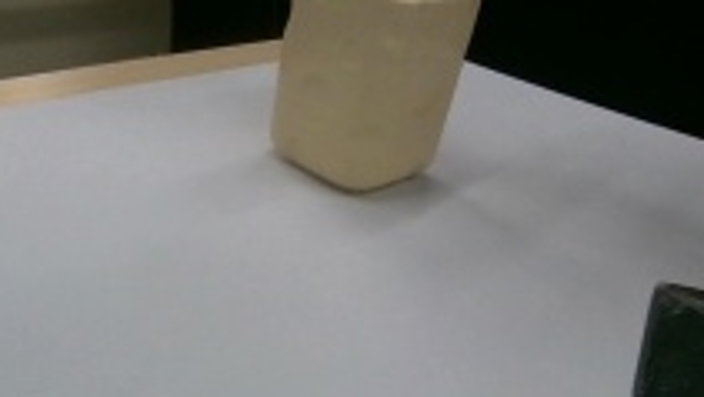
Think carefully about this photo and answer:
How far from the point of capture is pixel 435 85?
41.3cm

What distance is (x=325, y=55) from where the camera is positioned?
393 mm

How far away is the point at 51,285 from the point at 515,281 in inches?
8.60

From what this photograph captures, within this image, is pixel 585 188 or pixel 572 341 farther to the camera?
pixel 585 188

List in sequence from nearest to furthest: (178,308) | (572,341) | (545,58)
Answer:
(178,308) → (572,341) → (545,58)

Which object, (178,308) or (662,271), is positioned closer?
(178,308)

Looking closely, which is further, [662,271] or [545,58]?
[545,58]

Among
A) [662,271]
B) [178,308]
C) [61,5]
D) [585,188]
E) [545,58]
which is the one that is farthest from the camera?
[61,5]

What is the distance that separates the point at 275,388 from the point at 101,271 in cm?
9.7

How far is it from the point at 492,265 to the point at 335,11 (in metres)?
0.151

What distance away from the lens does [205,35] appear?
1.432 metres

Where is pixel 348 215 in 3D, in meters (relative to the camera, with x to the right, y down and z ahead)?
(-0.003, 0.009, 0.395)

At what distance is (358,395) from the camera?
0.872 ft

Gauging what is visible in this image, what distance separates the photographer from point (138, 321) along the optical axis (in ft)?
0.899

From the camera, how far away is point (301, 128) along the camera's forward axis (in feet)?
1.368

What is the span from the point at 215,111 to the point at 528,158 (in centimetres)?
21.5

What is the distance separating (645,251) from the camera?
428 millimetres

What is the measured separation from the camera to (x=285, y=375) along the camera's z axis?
26.6cm

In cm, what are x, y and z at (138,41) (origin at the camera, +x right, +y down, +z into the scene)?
(-56.7, -41.6, 189.3)

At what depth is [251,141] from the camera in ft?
1.504

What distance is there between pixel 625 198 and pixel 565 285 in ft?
0.459

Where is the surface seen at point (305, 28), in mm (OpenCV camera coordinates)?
(-27, -90, 398)

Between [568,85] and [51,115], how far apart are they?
68.0 centimetres
